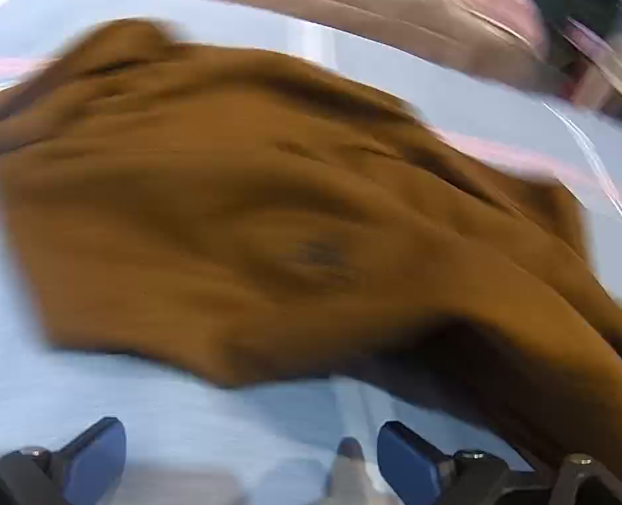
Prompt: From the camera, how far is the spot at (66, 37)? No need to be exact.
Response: Approx. 27 cm.

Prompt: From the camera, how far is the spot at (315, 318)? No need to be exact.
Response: Approx. 15 cm.

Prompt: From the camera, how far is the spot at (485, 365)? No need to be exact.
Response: Approx. 15 cm.

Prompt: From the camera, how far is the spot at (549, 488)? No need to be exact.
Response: Approx. 8 cm.

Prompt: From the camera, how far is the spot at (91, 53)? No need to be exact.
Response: Approx. 23 cm.

